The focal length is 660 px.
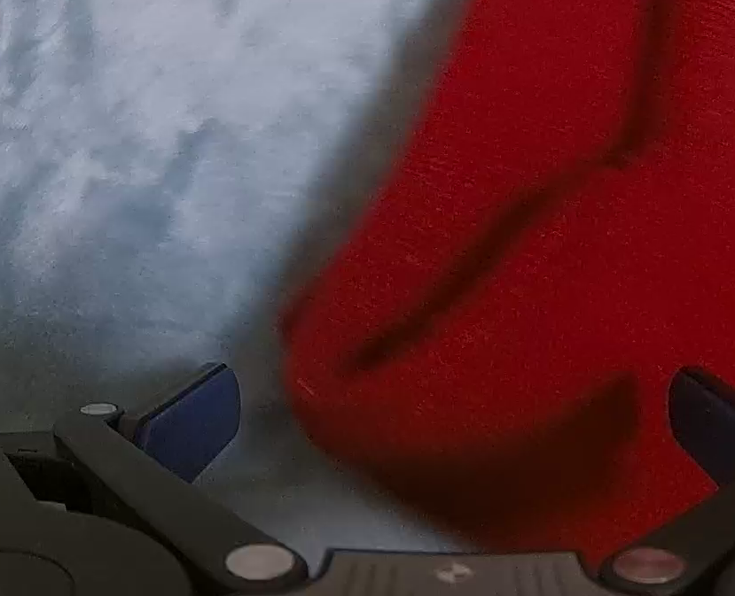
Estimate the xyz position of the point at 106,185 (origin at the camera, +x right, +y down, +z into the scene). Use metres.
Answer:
(-0.078, -0.031, 0.185)

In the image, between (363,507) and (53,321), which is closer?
(53,321)

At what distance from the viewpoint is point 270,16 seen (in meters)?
0.22

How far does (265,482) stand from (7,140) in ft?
0.41

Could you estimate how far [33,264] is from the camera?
0.17 m

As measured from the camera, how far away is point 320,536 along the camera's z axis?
0.19 meters

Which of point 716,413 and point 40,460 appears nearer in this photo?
point 40,460

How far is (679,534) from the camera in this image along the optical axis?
0.214 feet

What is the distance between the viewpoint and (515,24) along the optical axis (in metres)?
0.21

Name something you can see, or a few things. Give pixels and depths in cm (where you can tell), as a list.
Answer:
- red knit garment (619, 223)
- pale blue fleece blanket (122, 19): 19.7 cm

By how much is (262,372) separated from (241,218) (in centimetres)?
4.7

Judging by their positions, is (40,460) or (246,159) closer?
(40,460)

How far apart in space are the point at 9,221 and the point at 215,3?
0.10 m

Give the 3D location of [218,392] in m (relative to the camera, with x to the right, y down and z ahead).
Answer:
(-0.032, 0.020, 0.138)

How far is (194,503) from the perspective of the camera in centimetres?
7.7

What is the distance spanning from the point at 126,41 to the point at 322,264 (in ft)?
0.32

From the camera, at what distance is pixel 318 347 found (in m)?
0.15

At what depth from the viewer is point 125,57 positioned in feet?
0.64
